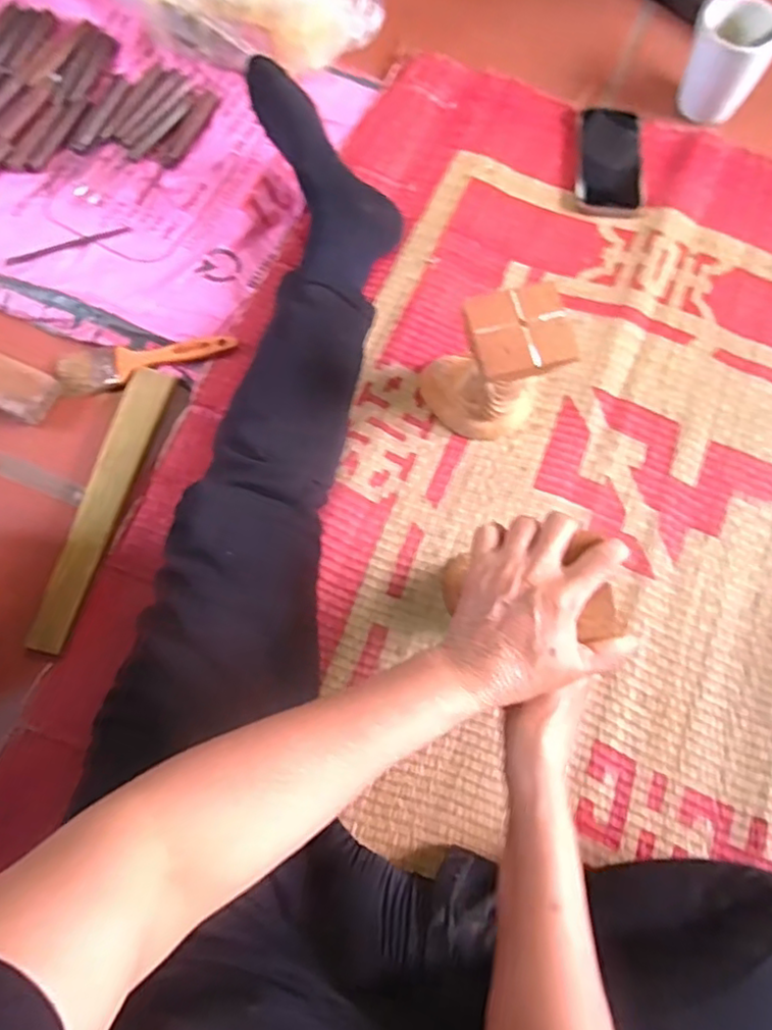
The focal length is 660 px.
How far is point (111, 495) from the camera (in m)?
0.614
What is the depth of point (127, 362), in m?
0.669
